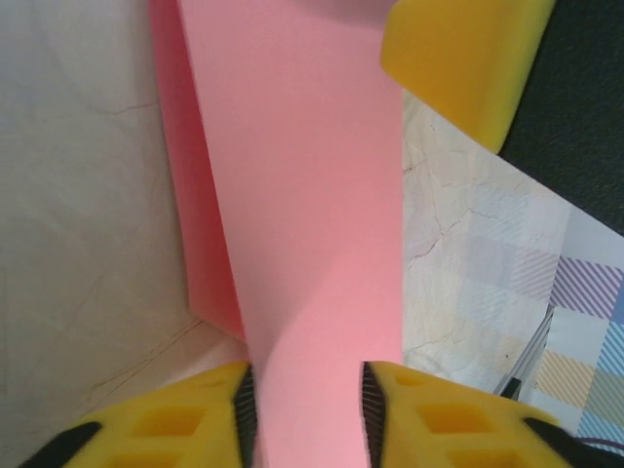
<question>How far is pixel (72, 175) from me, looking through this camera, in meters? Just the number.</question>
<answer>0.069</answer>
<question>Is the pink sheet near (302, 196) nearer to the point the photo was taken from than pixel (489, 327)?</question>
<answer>yes</answer>
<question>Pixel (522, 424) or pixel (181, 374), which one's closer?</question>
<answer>pixel (522, 424)</answer>
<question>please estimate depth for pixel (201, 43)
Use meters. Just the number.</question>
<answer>0.079</answer>
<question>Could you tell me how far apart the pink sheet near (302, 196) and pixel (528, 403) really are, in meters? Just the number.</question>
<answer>0.784</answer>
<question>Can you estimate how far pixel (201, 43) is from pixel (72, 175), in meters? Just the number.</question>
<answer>0.037</answer>
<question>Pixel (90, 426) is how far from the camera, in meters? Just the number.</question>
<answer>0.062</answer>
